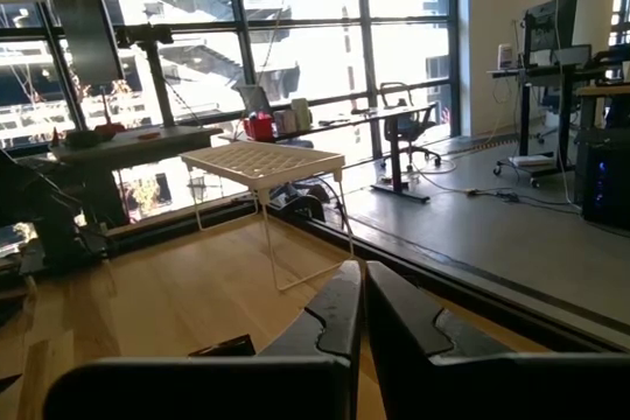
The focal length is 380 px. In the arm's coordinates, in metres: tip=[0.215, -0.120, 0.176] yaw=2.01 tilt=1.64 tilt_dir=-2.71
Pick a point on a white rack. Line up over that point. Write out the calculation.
White rack: pixel (261, 165)
Going straight down, the gripper lands: below the picture
Offset right in the picture ≈ -0.117 m
Offset up in the picture ≈ 0.431 m
Picture right, in the arm's axes = (cos(yaw), sin(yaw)) = (cos(2.01), sin(2.01)) = (-0.425, 0.905)
Picture up, in the arm's axes = (-sin(yaw), cos(yaw)) = (-0.905, -0.425)
Move = offset right × picture right + offset up × picture up = -0.117 × (-0.425, 0.905) + 0.431 × (-0.905, -0.425) = (-0.340, -0.289) m
New position = tip + move = (0.215, -0.120) + (-0.340, -0.289) = (-0.125, -0.409) m
Distance to move = √((-0.340)² + (-0.289)²) = 0.446 m
Already lined up (within 0.02 m)? 0.446 ≥ 0.02, so no
